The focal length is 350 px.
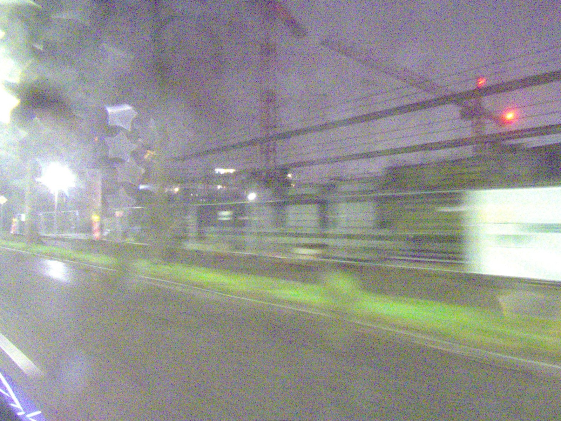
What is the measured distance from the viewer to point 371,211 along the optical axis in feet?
64.0

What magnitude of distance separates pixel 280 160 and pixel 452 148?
33.6 feet

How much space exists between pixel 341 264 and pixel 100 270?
7.33 metres

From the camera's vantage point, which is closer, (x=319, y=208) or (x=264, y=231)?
(x=319, y=208)

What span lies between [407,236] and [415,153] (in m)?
4.11

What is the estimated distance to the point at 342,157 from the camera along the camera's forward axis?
1954cm

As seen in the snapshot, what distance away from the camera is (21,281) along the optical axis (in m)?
8.98

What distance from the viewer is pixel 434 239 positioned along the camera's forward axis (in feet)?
56.3

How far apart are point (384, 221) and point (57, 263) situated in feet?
49.6

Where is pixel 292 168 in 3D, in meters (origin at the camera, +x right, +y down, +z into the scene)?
(0.81, -2.58, 22.34)

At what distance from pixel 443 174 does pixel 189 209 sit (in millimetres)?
12071

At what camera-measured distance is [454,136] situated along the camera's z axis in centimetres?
1590

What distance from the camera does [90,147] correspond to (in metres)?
20.3

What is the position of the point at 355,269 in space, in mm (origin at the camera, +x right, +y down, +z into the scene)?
(2100, 1594, 9734)

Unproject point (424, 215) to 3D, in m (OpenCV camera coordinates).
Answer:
(7.23, 0.25, 17.52)

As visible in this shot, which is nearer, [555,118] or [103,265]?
[103,265]

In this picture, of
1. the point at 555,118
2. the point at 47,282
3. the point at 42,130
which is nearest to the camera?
the point at 47,282

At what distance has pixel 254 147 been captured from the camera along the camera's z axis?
82.7 ft

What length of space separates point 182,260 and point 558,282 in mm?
10927

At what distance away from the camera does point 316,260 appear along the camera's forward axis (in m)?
11.8

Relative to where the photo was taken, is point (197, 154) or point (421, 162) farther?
point (197, 154)

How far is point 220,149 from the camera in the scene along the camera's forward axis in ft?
87.5

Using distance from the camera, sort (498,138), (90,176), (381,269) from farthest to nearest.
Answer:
(90,176) → (498,138) → (381,269)
